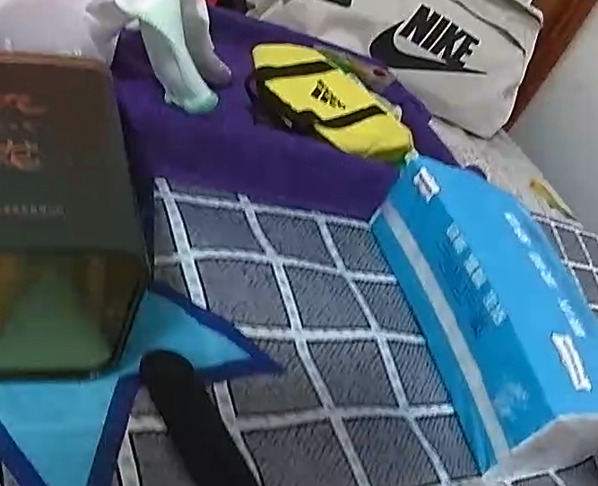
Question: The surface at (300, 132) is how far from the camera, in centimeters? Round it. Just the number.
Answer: 32

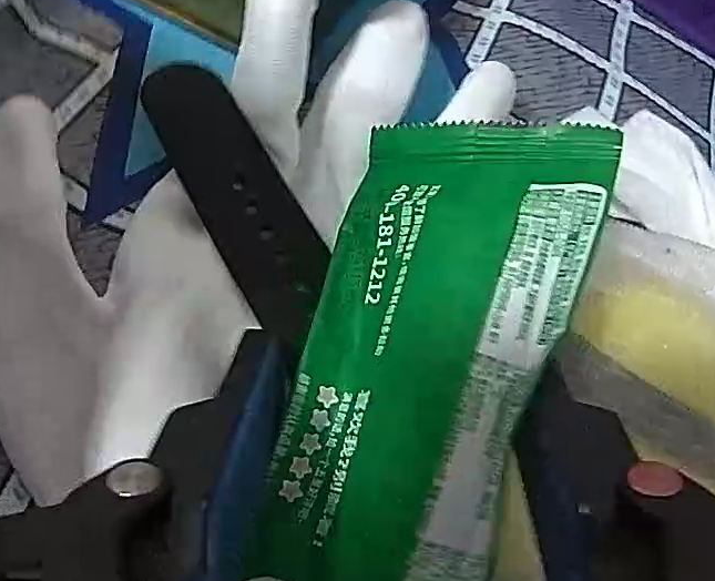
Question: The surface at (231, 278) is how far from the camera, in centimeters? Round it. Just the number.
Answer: 13

